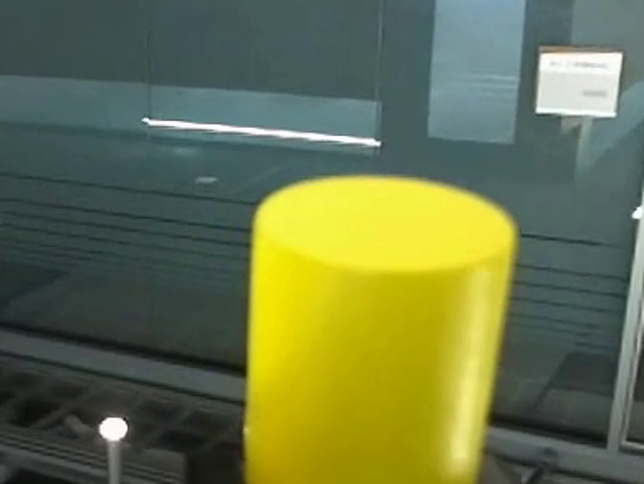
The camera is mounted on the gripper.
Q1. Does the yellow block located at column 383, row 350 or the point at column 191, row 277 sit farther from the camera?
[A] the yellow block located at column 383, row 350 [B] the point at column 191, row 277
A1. [B] the point at column 191, row 277

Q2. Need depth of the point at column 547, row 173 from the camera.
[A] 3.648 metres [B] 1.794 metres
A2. [A] 3.648 metres

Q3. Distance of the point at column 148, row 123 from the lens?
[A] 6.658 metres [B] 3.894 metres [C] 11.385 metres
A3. [B] 3.894 metres

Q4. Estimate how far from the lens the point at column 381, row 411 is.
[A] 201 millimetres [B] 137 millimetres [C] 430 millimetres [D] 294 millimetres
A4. [B] 137 millimetres

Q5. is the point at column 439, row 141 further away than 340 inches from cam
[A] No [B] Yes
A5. [A] No

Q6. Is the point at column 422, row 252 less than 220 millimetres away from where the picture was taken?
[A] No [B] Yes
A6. [B] Yes

